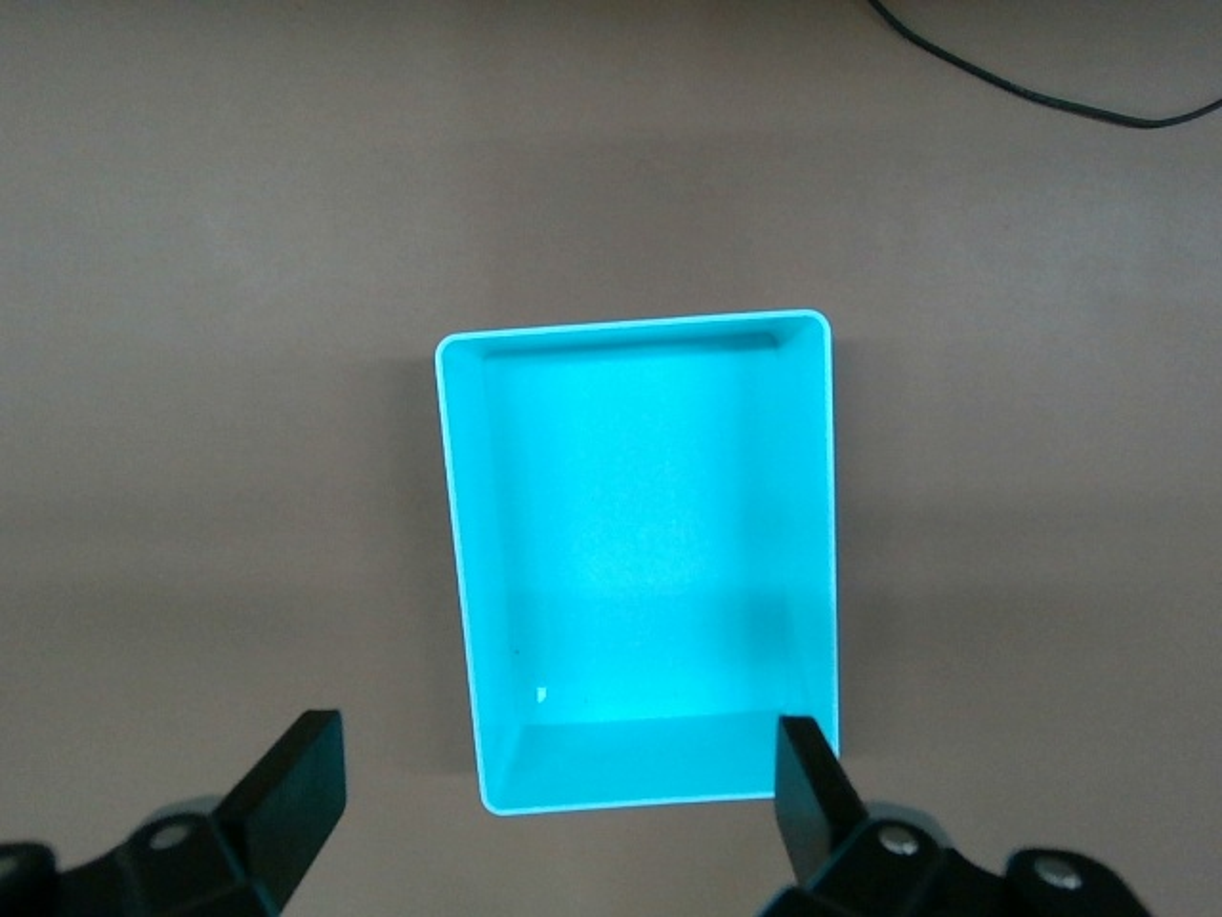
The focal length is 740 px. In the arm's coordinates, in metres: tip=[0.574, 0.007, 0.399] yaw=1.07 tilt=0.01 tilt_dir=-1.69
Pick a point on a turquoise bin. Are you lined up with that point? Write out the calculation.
Turquoise bin: at (638, 467)
Spot straight below the gripper: (602, 476)
Error right in the picture: about 0.027 m
Error up in the picture: about 0.007 m
Picture right, in the arm's axes = (cos(yaw), sin(yaw)) = (cos(1.07), sin(1.07)) = (0.480, 0.877)
Picture up, in the arm's axes = (-sin(yaw), cos(yaw)) = (-0.877, 0.480)
Move = error right * picture right + error up * picture up = 0.027 * (0.480, 0.877) + 0.007 * (-0.877, 0.480) = (0.007, 0.027) m
Goal = tip + move = (0.574, 0.007) + (0.007, 0.027) = (0.581, 0.034) m
Length of the move = sqrt(0.007^2 + 0.027^2) = 0.028 m
Lined up (within 0.02 m)? 0.028 >= 0.02, so no
